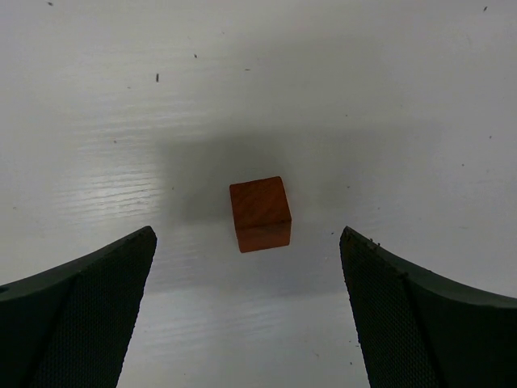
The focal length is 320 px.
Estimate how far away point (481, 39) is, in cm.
17.2
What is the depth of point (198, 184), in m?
0.174
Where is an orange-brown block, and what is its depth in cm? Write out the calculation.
Position in the image: (259, 201)
Edge pixels: (255, 180), (267, 248)
Size in pixels = √((267 - 255)² + (248 - 180)²) = 69 px
True size ≈ 3.9 cm
Distance from the camera = focal length · true size / size in pixels = 320 · 3.9 / 69 = 18.1 cm
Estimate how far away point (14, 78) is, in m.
0.156
